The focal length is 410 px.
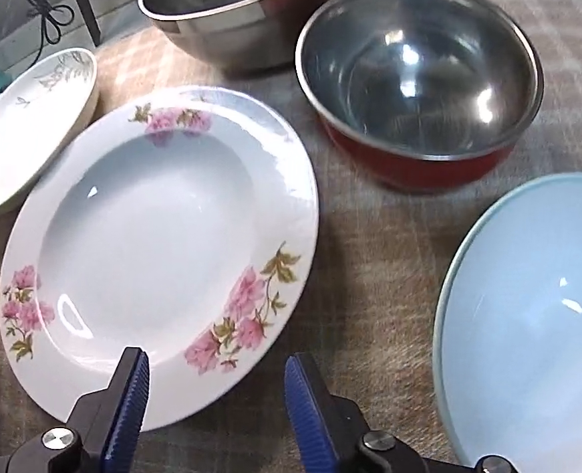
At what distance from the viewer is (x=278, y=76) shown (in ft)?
0.860

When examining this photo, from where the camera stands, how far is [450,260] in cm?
18.6

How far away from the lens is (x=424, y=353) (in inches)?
6.77

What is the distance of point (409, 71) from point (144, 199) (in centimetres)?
17.4

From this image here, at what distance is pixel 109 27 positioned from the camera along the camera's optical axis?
0.440 metres

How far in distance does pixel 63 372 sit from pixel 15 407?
0.263ft

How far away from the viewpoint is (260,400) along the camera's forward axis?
0.180 metres

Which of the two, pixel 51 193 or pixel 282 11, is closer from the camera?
pixel 282 11

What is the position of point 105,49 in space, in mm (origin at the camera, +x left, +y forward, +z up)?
(179, 357, 194)

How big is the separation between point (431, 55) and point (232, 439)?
0.222m

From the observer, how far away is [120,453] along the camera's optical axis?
0.235ft

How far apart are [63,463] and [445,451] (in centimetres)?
15.1

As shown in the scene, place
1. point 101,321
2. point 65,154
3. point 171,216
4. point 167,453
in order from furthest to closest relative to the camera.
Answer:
point 65,154 > point 171,216 > point 101,321 > point 167,453

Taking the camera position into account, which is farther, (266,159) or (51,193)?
(51,193)

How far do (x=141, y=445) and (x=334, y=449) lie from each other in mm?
150

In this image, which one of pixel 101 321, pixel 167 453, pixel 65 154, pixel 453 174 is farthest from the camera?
pixel 65 154

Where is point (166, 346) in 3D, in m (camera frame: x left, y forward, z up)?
(0.058, 0.183, -0.052)

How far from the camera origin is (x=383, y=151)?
0.157m

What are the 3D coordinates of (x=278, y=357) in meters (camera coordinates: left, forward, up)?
(0.005, 0.187, -0.056)

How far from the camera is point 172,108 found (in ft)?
0.824

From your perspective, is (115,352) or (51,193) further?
(51,193)

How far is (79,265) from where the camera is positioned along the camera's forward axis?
0.749 ft

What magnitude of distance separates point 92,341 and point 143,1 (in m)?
0.225
